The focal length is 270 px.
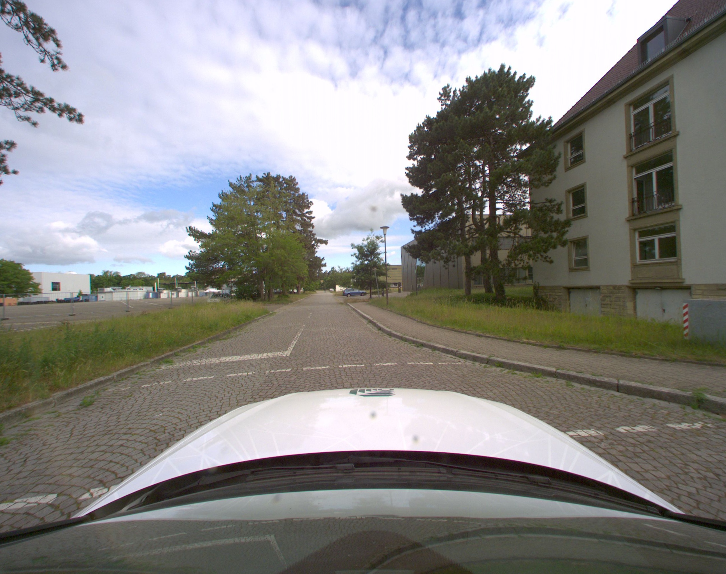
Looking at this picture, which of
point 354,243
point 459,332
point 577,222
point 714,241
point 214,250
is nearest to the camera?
point 459,332

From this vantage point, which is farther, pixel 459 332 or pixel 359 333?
pixel 359 333

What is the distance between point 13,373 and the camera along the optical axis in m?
4.20

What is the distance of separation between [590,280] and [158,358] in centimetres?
2258

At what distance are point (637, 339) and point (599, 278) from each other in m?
14.5

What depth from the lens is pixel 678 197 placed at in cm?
1313

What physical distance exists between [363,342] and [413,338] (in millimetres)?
1505

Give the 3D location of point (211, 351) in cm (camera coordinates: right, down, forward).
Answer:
(-436, 181, 754)

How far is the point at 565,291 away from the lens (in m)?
19.6

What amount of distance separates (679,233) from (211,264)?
42238 mm

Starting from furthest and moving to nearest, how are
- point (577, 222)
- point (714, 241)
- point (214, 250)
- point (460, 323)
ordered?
point (214, 250)
point (577, 222)
point (714, 241)
point (460, 323)

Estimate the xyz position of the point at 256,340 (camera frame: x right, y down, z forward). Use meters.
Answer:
(-3.58, 1.75, 8.71)

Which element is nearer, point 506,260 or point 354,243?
point 506,260

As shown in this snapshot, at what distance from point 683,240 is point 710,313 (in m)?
11.9

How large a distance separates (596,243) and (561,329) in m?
14.6

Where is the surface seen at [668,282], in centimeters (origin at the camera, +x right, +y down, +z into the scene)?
(1507, -14, 1361)

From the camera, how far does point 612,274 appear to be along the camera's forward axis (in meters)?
16.3

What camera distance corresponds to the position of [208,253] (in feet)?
115

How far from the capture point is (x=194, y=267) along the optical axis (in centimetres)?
3496

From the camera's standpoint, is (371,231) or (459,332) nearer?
(459,332)

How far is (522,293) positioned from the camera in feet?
82.9

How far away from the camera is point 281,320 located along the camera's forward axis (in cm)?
1467

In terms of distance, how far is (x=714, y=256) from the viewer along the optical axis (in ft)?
39.1
